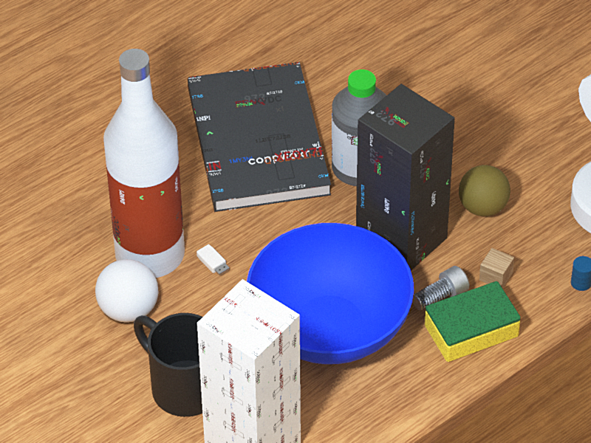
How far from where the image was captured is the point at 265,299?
2.358 meters

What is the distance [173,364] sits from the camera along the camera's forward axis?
2576 millimetres

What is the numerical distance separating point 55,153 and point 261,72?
0.256 m

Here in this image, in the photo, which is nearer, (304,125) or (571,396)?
(304,125)

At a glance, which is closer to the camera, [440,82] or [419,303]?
[419,303]

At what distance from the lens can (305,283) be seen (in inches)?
103.82

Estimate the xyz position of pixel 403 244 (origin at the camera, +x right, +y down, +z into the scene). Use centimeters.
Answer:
(11.5, 2.5, 262.3)

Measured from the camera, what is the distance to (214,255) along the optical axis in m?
2.664

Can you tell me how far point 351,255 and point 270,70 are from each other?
0.299 metres

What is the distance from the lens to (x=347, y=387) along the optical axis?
256.0 cm

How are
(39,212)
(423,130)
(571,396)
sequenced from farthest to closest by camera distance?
(571,396)
(39,212)
(423,130)

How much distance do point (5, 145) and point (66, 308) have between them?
25.1 cm

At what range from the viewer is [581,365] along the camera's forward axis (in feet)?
12.101

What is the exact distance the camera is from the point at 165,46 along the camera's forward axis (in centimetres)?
288.1

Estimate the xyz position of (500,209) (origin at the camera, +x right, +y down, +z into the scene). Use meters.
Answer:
(0.224, -0.013, 2.686)

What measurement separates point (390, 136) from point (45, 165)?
0.449 meters

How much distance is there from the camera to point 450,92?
283.1 centimetres

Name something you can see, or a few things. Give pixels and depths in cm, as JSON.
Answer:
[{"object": "plug", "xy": [213, 260], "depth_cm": 266.0}, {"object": "sponge", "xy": [472, 321], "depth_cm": 257.3}]
